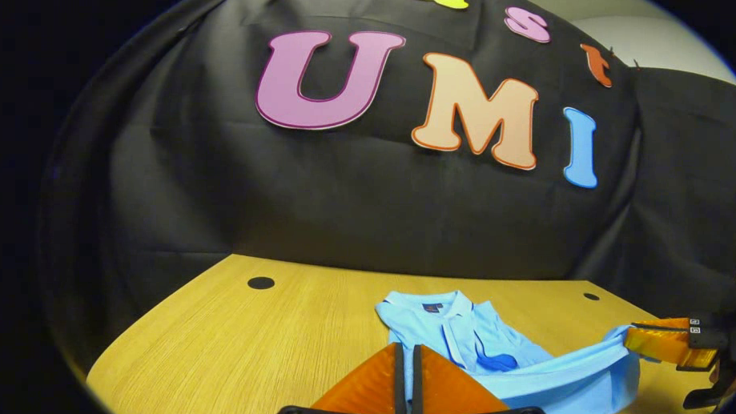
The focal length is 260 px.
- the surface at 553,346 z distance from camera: 26.0 cm
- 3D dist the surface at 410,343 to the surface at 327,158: 42.1 cm
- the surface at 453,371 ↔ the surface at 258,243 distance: 53.7 cm
